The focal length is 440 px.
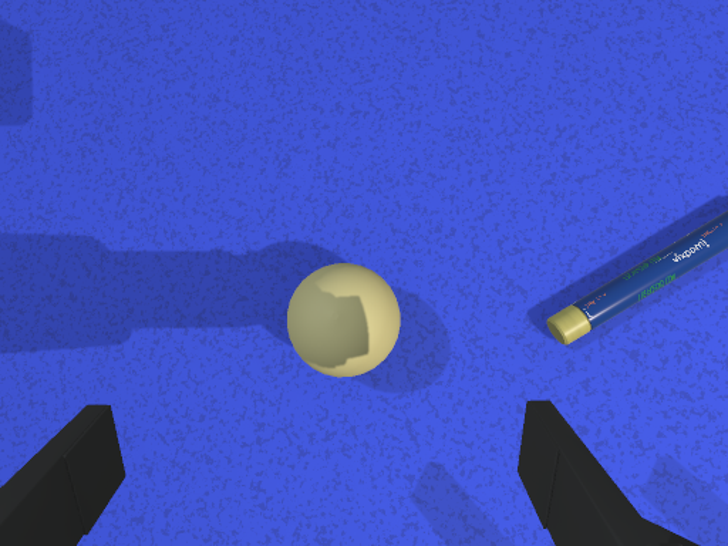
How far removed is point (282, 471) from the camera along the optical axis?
232 mm

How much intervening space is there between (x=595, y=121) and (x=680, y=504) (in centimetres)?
19.9

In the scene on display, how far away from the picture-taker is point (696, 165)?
236 mm

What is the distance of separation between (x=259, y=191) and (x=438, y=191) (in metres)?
0.103

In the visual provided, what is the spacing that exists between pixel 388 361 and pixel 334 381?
0.101ft

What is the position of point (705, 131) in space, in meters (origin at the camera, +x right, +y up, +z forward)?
(0.184, 0.076, 0.239)

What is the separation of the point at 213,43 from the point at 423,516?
297 millimetres

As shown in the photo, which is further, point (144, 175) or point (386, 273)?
point (144, 175)

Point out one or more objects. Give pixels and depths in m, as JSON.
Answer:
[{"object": "ball", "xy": [343, 320], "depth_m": 0.187}, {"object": "marker", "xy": [640, 280], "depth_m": 0.215}]

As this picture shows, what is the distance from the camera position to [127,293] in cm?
25.6

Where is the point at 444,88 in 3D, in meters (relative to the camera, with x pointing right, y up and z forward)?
(0.047, 0.107, 0.257)

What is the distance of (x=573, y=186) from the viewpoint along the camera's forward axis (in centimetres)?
24.1

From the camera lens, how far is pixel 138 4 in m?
0.286

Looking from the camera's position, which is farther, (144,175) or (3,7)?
(3,7)

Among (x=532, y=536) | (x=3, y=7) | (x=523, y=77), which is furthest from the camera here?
(x=3, y=7)

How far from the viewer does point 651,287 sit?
0.215 meters

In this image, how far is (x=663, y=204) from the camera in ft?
0.771

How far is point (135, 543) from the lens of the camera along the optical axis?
0.234m
